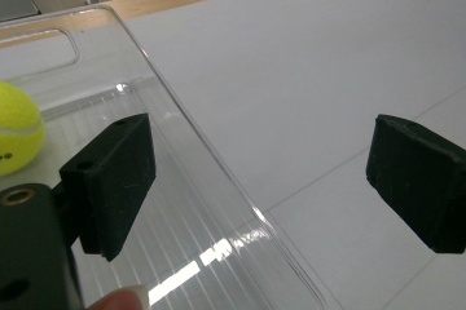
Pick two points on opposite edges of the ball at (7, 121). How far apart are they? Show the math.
Actual size ≈ 5.9 cm
Edge pixels: (7, 83), (7, 173)
Size in the image = 173 - 83 = 90 px
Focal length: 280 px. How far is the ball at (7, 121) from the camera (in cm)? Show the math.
Distance from the camera = focal length × actual size / size in the image = 280 × 5.9 / 90 = 18.4 cm
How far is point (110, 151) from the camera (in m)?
0.08
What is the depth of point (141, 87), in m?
0.27
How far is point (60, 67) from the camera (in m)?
0.28
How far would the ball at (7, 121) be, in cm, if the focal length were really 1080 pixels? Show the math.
Distance from the camera = focal length × actual size / size in the image = 1080 × 5.9 / 90 = 70.8 cm
